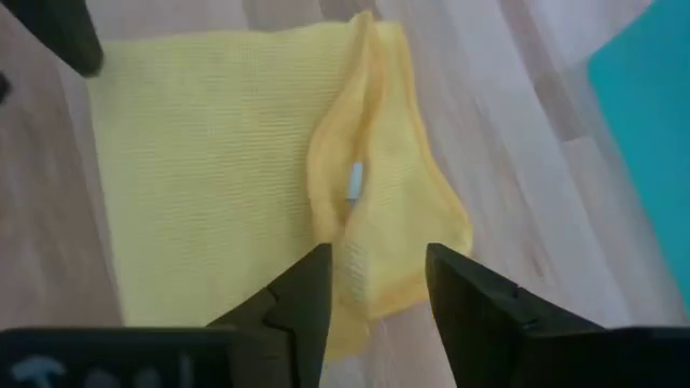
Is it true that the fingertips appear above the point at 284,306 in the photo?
yes

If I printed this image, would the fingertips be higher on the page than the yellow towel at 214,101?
no

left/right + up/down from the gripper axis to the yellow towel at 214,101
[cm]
7.5 left / 3.9 up

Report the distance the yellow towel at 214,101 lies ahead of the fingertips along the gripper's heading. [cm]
7.8

